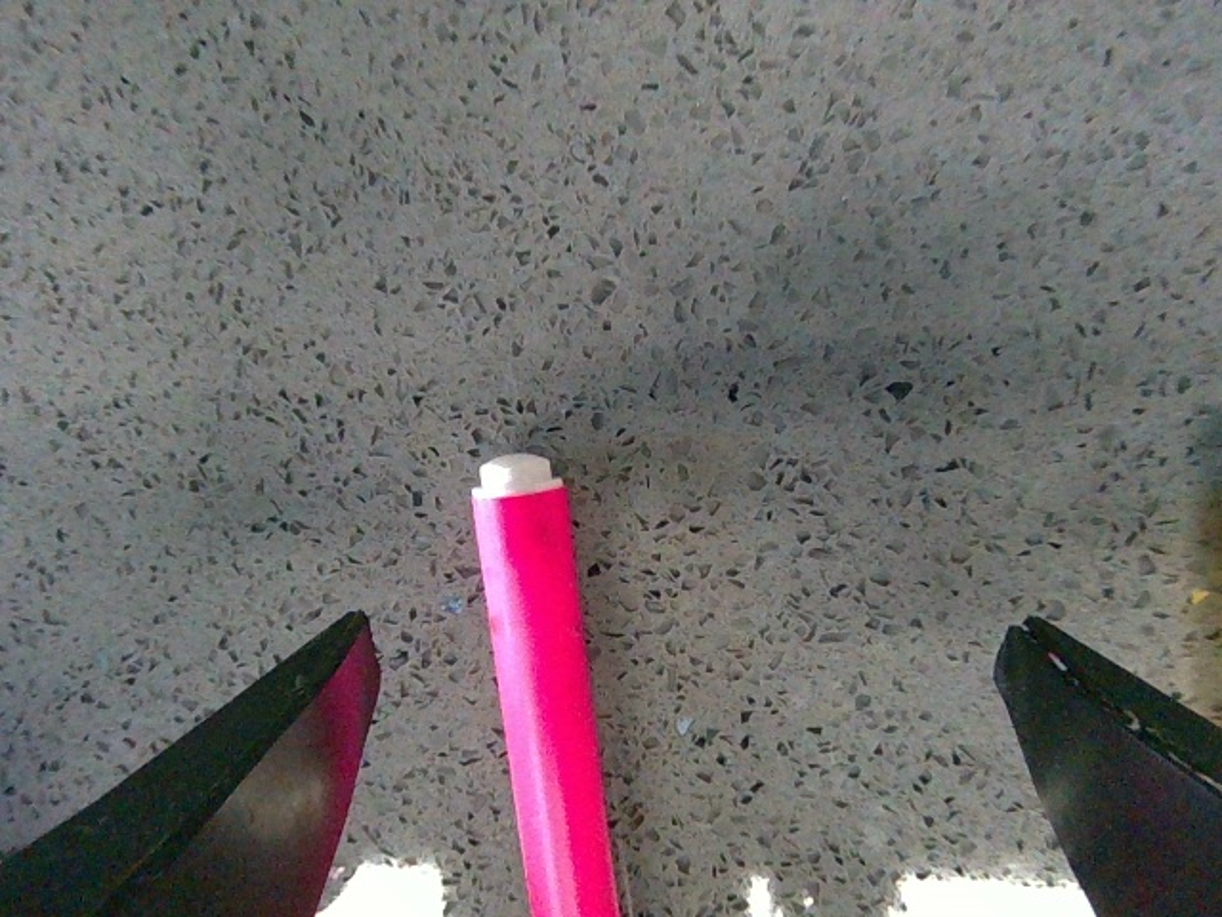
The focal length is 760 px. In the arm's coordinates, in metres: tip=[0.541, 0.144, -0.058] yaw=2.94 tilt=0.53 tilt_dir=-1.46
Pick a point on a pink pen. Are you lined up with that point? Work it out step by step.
Pink pen: pixel (524, 526)
Where the gripper would land: (686, 601)
Error right in the image ~ -0.024 m
Error up in the image ~ 0.012 m
Image right, in the arm's axes = (cos(yaw), sin(yaw)) = (cos(2.94), sin(2.94)) = (-0.980, 0.200)
Image up, in the arm's axes = (-sin(yaw), cos(yaw)) = (-0.200, -0.980)
Move = error right * image right + error up * image up = -0.024 * (-0.980, 0.200) + 0.012 * (-0.200, -0.980) = (0.021, -0.017) m
Goal = tip + move = (0.541, 0.144) + (0.021, -0.017) = (0.562, 0.127) m
Length of the move = sqrt(0.021**2 + (-0.017)**2) = 0.027 m
Lined up (within 0.02 m)? 0.027 >= 0.02, so no
